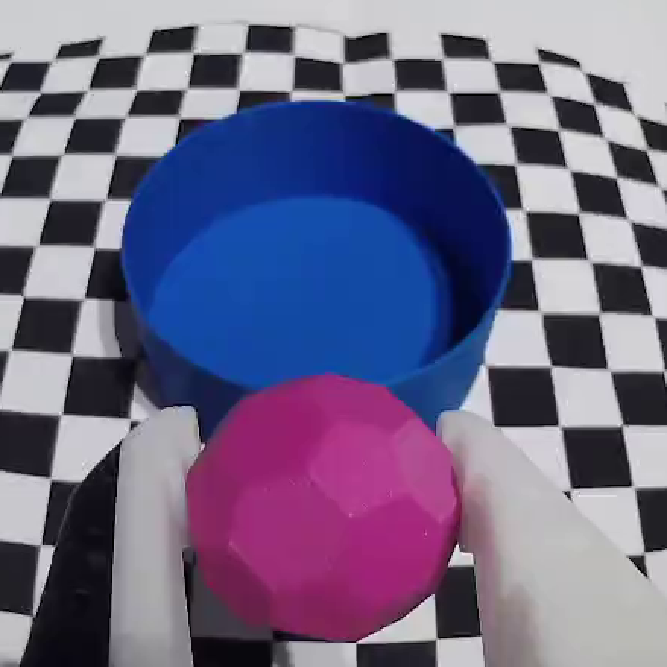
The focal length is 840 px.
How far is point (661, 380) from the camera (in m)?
0.243
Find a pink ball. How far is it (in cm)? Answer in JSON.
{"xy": [322, 493], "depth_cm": 9.3}
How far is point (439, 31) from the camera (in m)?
0.338
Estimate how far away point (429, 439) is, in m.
0.105
